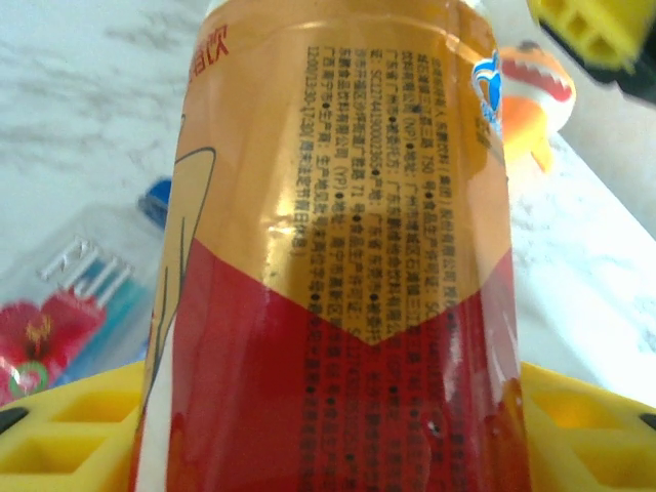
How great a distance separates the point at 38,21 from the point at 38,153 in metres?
0.153

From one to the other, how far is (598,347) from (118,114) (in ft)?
1.475

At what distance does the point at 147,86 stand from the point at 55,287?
0.741ft

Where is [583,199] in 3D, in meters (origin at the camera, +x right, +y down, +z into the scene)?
(0.317, -0.055, 0.491)

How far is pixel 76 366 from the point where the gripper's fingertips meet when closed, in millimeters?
127

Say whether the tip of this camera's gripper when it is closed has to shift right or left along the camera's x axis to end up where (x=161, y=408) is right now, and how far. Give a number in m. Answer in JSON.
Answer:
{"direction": "left", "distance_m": 0.023}

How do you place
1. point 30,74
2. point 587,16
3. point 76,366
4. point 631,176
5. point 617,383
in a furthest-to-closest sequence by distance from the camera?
1. point 631,176
2. point 617,383
3. point 30,74
4. point 76,366
5. point 587,16

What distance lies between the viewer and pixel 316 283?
0.050m

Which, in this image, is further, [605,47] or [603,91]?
[603,91]

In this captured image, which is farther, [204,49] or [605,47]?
[605,47]

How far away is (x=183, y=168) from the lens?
0.201ft

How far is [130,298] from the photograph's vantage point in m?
0.189

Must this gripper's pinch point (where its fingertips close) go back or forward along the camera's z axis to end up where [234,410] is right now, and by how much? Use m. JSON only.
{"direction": "back", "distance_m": 0.047}

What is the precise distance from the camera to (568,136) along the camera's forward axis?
0.607 meters

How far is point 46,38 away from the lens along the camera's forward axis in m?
0.330

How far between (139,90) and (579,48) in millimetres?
317

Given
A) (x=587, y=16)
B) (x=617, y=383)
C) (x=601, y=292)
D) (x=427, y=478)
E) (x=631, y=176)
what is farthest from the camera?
(x=631, y=176)

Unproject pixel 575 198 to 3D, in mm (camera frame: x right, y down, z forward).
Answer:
(303, -56, 484)

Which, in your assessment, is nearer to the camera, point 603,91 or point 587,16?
point 587,16

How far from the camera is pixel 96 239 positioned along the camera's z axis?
0.194 meters

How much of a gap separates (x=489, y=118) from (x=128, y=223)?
0.192 m

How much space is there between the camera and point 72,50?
333 millimetres

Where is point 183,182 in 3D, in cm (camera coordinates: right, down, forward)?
(-2.1, -0.9, 6.0)

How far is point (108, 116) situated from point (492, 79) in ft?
1.045

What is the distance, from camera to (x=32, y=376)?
6.14 inches

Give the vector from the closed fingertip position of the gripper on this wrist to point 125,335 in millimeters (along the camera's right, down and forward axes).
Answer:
(-93, 12, 87)

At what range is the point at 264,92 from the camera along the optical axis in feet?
0.188
